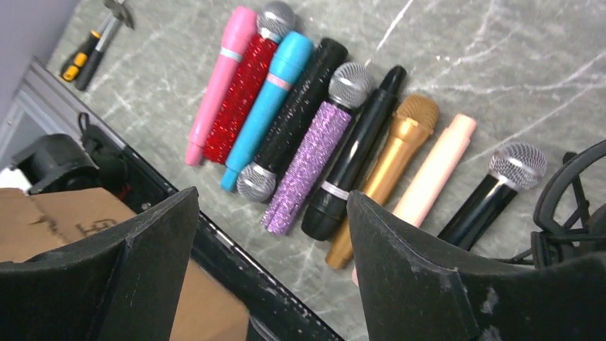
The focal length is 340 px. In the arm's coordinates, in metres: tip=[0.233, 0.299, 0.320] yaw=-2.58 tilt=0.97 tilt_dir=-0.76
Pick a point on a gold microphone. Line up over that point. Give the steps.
Gold microphone: at (416, 116)
Spot straight below the gripper: (362, 179)
Error right in the picture ≈ 0.066 m
Error up in the picture ≈ 0.072 m
Picture right, in the arm's axes = (cos(yaw), sin(yaw)) = (cos(-2.58), sin(-2.58)) = (-0.846, -0.533)
Picture up, in the arm's axes = (-sin(yaw), cos(yaw)) = (0.533, -0.846)
Move = error right × picture right + error up × picture up = 0.066 × (-0.846, -0.533) + 0.072 × (0.533, -0.846) = (-0.017, -0.096) m
Goal = tip + move = (0.233, 0.299) + (-0.017, -0.096) = (0.216, 0.203) m
Distance to move = √((-0.017)² + (-0.096)²) = 0.097 m
Lined up before the move (within 0.02 m)? 0.097 ≥ 0.02, so no
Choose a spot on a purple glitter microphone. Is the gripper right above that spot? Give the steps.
Purple glitter microphone: at (352, 83)
Spot straight below the gripper: (362, 179)
Error right in the picture ≈ -0.004 m
Error up in the picture ≈ 0.114 m
Picture right, in the arm's axes = (cos(yaw), sin(yaw)) = (cos(-2.58), sin(-2.58)) = (-0.846, -0.533)
Picture up, in the arm's axes = (-sin(yaw), cos(yaw)) = (0.533, -0.846)
Move = error right × picture right + error up × picture up = -0.004 × (-0.846, -0.533) + 0.114 × (0.533, -0.846) = (0.064, -0.094) m
Goal = tip + move = (0.233, 0.299) + (0.064, -0.094) = (0.297, 0.205) m
Distance to move = √(0.064² + (-0.094)²) = 0.114 m
Lined up (within 0.02 m)? 0.114 ≥ 0.02, so no
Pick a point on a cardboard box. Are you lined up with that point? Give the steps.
Cardboard box: at (24, 225)
Spot straight below the gripper: (362, 179)
Error right in the picture ≈ -0.231 m
Error up in the picture ≈ -0.032 m
Picture right, in the arm's axes = (cos(yaw), sin(yaw)) = (cos(-2.58), sin(-2.58)) = (-0.846, -0.533)
Picture up, in the arm's axes = (-sin(yaw), cos(yaw)) = (0.533, -0.846)
Move = error right × picture right + error up × picture up = -0.231 × (-0.846, -0.533) + (-0.032) × (0.533, -0.846) = (0.178, 0.150) m
Goal = tip + move = (0.233, 0.299) + (0.178, 0.150) = (0.411, 0.449) m
Distance to move = √(0.178² + 0.150²) = 0.233 m
Lined up (within 0.02 m)? 0.233 ≥ 0.02, so no
